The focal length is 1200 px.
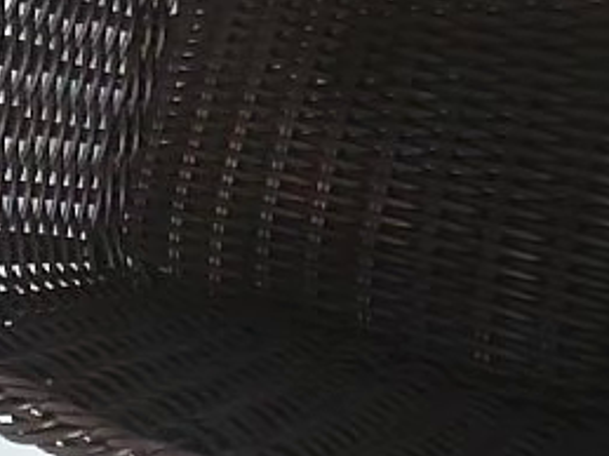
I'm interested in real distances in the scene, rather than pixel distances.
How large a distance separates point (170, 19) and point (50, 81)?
54 millimetres

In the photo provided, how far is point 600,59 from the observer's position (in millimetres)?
351

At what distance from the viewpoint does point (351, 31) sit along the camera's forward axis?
1.310 feet

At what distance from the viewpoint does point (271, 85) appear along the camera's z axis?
1.345 ft

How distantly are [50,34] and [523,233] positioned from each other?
0.175m

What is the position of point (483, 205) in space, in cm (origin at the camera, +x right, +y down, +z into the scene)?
(5.3, -0.7, 35.8)

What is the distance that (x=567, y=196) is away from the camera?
0.345 metres

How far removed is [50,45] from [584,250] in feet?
0.631

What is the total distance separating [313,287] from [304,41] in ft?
0.285

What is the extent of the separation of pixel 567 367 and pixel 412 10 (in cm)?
12.9

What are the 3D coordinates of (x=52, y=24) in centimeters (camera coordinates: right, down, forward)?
(-8.5, -6.9, 41.0)

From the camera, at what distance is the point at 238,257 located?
397 millimetres

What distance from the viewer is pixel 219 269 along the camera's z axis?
15.72 inches

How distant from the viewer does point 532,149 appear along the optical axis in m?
0.354

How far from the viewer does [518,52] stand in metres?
0.365

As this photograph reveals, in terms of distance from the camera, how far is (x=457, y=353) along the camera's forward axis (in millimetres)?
348

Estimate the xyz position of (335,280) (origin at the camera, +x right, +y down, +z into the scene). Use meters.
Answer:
(0.010, 0.017, 0.376)

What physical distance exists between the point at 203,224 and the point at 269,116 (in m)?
0.043
